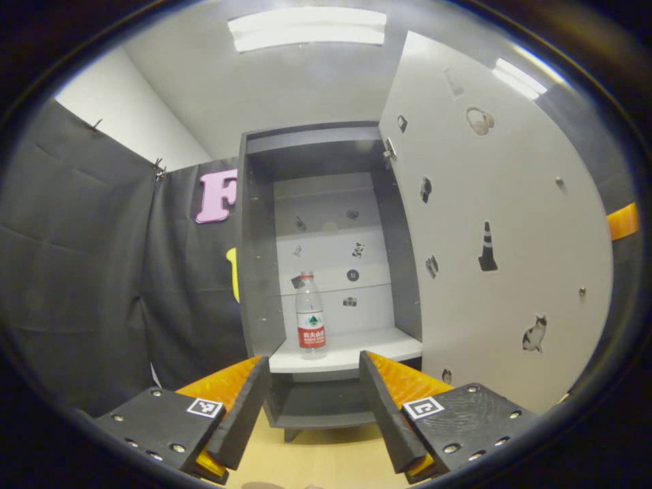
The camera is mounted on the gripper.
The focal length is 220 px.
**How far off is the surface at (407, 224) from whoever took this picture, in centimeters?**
48.4

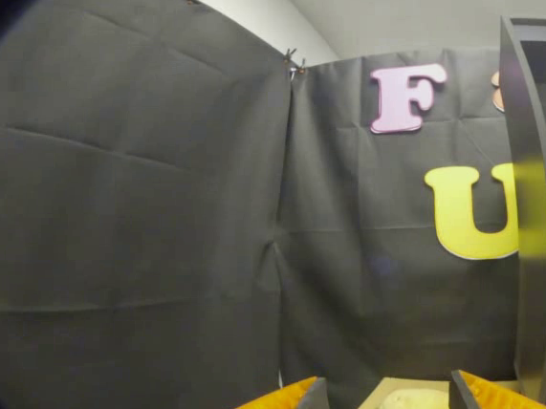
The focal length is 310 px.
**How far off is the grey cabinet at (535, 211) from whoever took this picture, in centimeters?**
39.5

